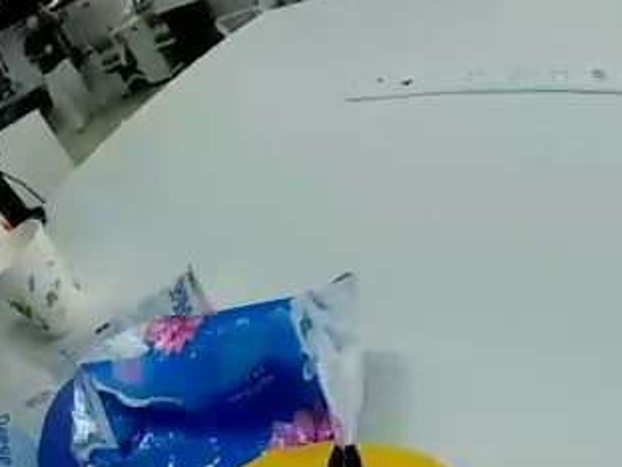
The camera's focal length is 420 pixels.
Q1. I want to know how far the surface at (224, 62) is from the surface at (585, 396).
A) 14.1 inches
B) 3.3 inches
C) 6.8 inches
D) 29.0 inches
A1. D)

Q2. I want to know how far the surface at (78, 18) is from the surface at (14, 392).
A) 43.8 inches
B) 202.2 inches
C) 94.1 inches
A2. B)

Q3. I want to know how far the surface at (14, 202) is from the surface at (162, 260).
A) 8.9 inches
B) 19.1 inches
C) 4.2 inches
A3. B)

